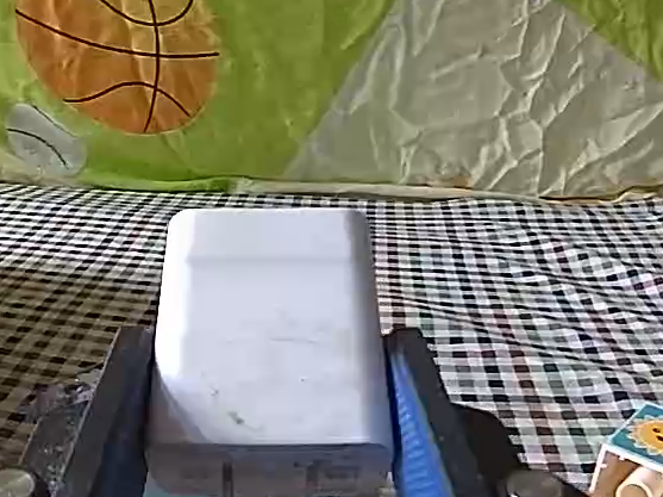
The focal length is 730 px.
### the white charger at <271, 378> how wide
About 0.036 metres

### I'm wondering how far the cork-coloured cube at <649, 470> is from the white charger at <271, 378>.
About 0.157 metres

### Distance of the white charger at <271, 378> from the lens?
About 0.108 metres

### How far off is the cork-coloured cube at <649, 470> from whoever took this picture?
About 0.190 metres

